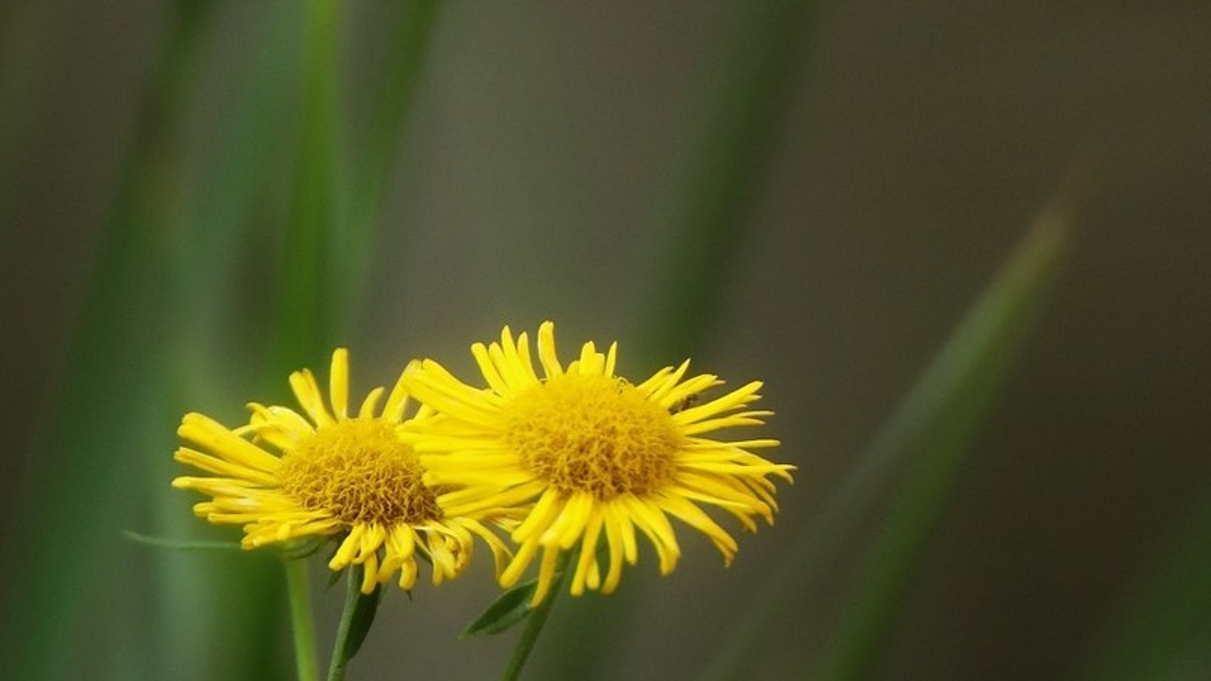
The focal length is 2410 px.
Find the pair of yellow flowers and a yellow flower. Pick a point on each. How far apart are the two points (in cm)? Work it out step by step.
Pair of yellow flowers: at (489, 468), depth ≈ 19.8 cm
Yellow flower: at (588, 459), depth ≈ 19.7 cm
Difference across the image ≈ 0.8 cm
Depth difference = 19.8 - 19.7 = 0.1 cm
Total distance = √(difference across the image² + depth difference²) = √(0.8² + 0.1²) = 0.8 cm
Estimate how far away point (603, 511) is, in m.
0.194
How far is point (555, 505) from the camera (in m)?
0.194
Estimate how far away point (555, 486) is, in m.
0.194
